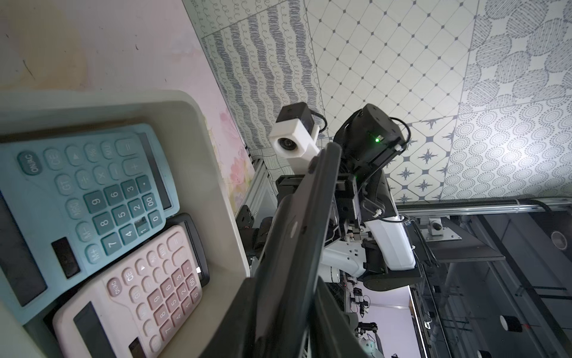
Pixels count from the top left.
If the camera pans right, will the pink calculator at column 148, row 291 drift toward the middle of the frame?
No.
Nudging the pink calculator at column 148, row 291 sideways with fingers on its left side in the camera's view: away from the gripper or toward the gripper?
Toward the gripper.
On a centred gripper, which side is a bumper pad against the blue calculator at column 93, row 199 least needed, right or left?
Right.
